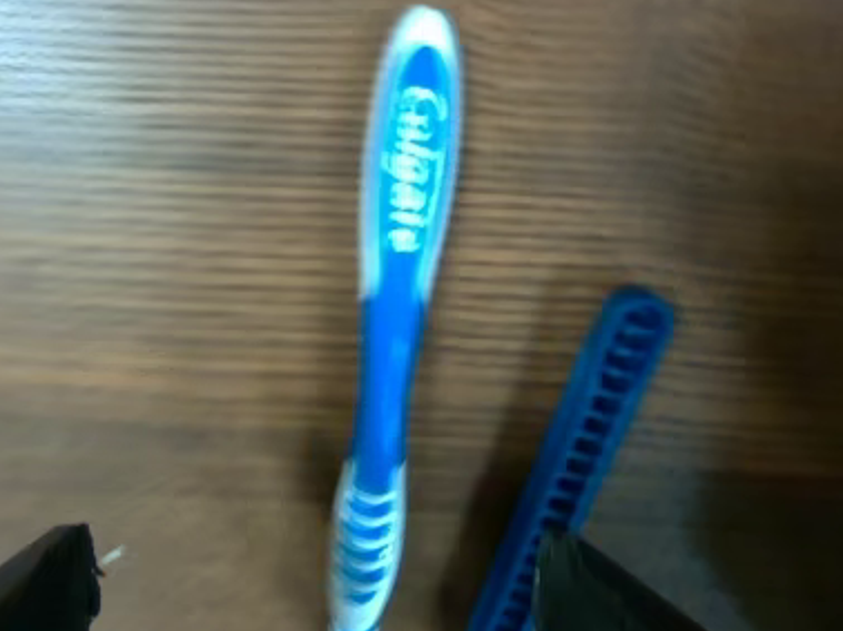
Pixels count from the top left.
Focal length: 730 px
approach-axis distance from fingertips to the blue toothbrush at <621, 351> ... 46 mm
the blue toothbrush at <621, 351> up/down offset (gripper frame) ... up 6 mm
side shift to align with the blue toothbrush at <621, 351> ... right 57 mm
